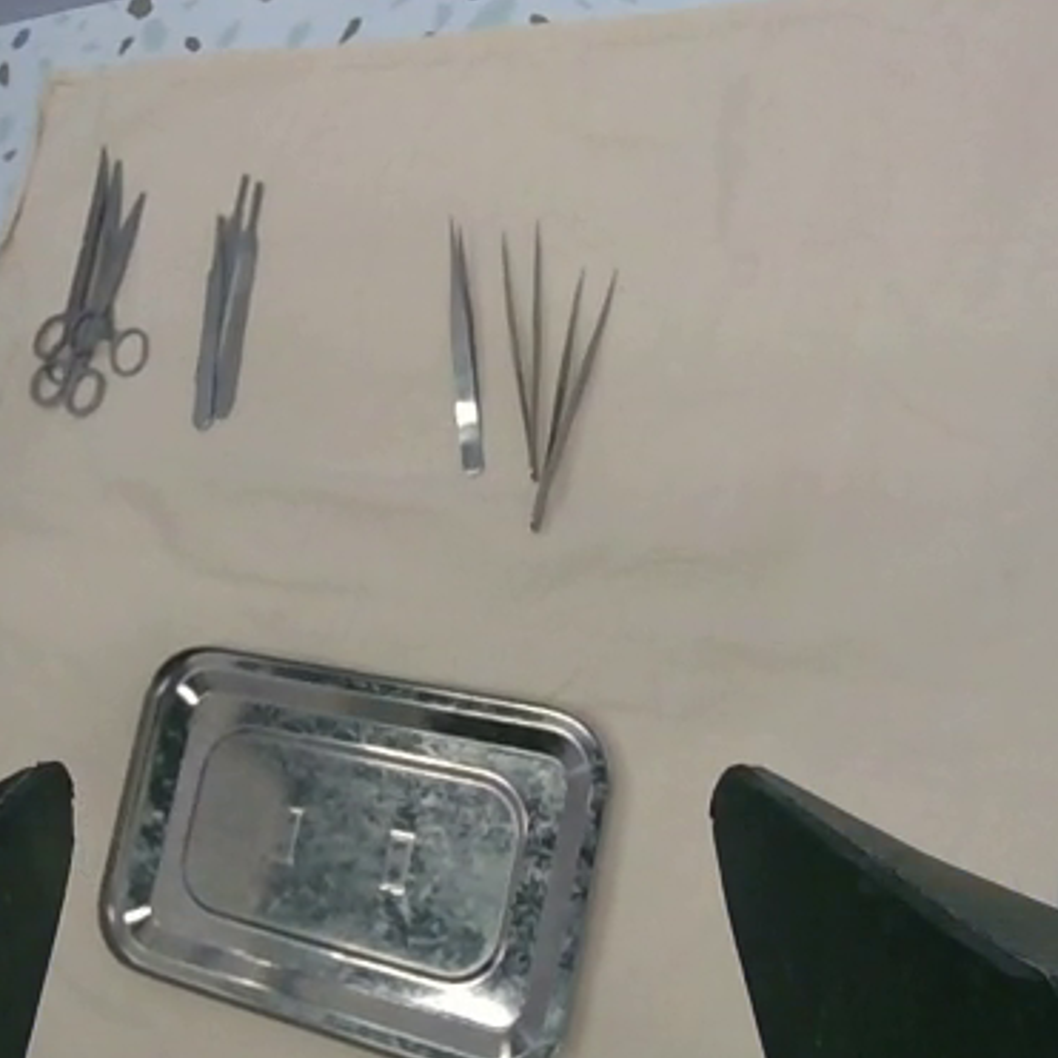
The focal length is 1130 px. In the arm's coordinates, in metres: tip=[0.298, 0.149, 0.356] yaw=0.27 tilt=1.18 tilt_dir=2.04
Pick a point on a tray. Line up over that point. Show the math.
Tray: at (566, 871)
Going straight down, the gripper lands at: (752, 900)
Error right in the image: about -0.076 m
Error up in the image: about 0.014 m
Image right, in the arm's axes = (cos(yaw), sin(yaw)) = (cos(0.27), sin(0.27)) = (0.964, 0.267)
Image up, in the arm's axes = (-sin(yaw), cos(yaw)) = (-0.267, 0.964)
Move = error right * image right + error up * image up = -0.076 * (0.964, 0.267) + 0.014 * (-0.267, 0.964) = (-0.077, -0.007) m
New position = tip + move = (0.298, 0.149) + (-0.077, -0.007) = (0.221, 0.142) m
Distance to move = sqrt((-0.077)^2 + (-0.007)^2) = 0.077 m
Lined up before the move (within 0.02 m)? 0.077 >= 0.02, so no
